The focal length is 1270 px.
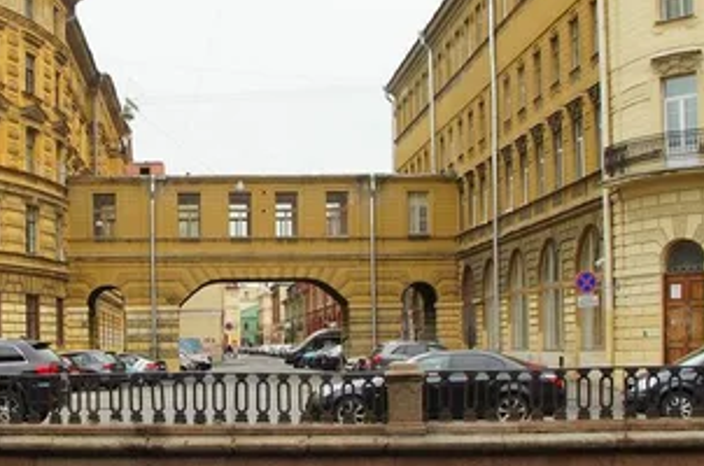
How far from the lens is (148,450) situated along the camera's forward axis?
14049 mm

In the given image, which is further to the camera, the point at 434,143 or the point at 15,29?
the point at 434,143

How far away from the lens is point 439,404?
14.5 meters

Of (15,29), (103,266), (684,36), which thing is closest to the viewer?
(684,36)

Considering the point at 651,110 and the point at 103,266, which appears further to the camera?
the point at 103,266

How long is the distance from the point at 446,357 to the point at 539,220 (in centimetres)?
1916

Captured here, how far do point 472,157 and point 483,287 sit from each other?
5126 millimetres

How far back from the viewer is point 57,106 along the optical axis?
4638cm

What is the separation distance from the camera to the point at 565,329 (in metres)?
35.3

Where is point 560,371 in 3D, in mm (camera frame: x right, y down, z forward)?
(2351, 1568, 14624)

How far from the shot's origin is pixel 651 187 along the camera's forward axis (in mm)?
28741

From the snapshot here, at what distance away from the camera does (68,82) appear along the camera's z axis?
168 ft

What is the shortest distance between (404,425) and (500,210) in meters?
30.2

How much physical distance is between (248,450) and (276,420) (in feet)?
2.17

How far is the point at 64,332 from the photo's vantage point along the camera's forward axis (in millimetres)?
48178

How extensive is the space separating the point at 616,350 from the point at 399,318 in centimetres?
2145

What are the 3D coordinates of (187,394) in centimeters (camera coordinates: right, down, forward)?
(-192, 190, 1476)

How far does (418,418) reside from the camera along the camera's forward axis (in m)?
14.2

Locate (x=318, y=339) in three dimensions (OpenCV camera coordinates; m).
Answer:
(-1.69, 5.23, 62.71)

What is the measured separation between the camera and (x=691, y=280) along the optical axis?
92.5 feet

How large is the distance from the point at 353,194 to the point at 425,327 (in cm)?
732

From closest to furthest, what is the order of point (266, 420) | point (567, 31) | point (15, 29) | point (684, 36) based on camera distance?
1. point (266, 420)
2. point (684, 36)
3. point (567, 31)
4. point (15, 29)

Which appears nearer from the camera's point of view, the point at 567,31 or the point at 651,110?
the point at 651,110
